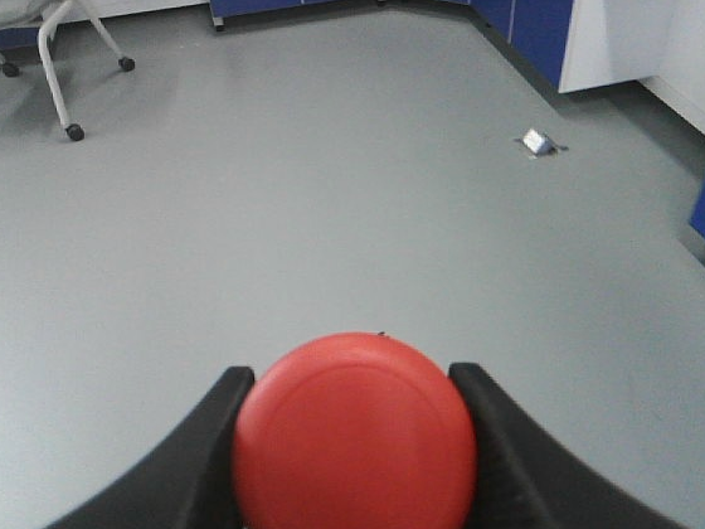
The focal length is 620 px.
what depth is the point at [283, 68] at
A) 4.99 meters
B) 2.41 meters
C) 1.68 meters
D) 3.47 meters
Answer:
B
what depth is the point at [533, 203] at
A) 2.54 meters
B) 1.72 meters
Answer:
B
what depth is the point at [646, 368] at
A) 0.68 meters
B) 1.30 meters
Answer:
B
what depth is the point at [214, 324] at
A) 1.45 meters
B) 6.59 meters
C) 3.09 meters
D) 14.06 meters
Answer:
A
